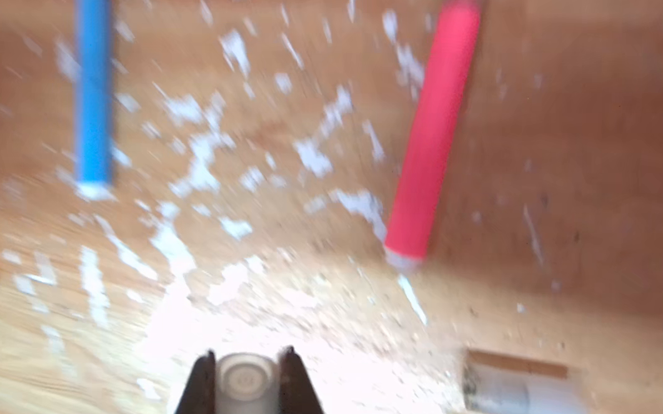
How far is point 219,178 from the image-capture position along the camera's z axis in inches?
7.57

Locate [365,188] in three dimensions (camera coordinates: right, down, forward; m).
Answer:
(0.013, -0.009, 0.187)

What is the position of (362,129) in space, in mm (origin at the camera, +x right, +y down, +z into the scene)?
(12, -32, 185)

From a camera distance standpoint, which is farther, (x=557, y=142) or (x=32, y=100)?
(x=32, y=100)

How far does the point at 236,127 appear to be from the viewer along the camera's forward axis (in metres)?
0.190

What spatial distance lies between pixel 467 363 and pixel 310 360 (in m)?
0.062

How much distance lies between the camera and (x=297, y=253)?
192 mm

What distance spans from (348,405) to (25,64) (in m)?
0.230

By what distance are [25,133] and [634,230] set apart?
27.9 centimetres

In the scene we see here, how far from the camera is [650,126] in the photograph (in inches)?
6.95

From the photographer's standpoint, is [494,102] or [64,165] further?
[64,165]

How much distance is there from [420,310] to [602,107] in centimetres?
10.0

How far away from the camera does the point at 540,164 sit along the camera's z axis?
0.181 m

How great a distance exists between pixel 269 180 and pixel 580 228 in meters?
0.121

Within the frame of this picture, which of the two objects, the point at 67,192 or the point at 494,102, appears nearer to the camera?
the point at 494,102

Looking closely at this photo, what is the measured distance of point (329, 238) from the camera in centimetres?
19.0

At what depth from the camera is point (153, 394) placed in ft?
0.671

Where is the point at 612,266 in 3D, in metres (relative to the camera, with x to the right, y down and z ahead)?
(0.099, 0.018, 0.182)

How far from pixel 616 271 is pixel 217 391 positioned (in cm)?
15.8

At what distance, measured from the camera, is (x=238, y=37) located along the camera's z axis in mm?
186

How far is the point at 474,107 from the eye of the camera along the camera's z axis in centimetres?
18.1
